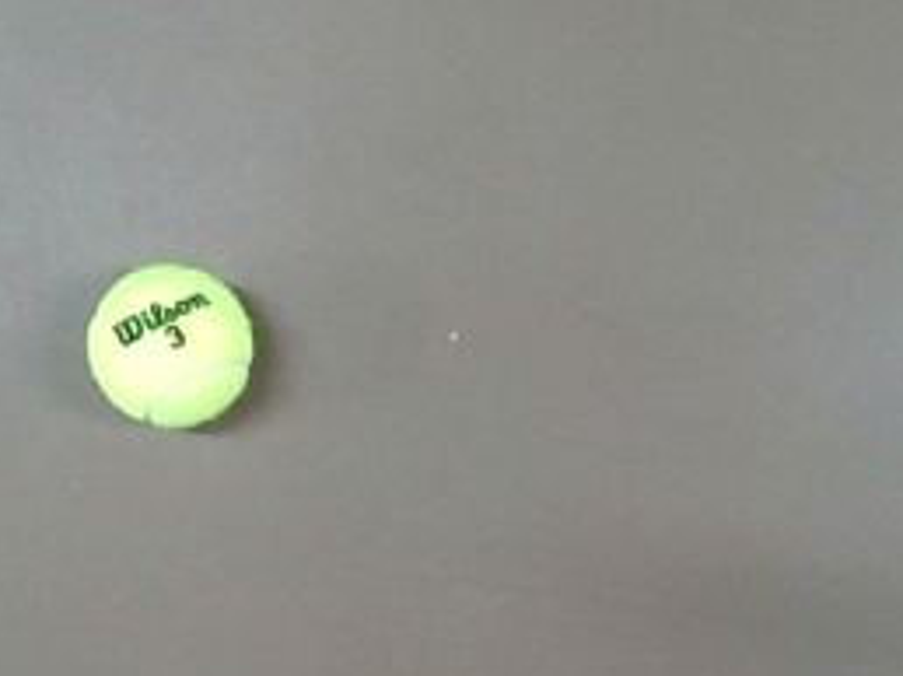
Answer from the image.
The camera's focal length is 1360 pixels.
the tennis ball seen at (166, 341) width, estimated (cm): 6.7
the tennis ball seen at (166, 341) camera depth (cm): 55.2
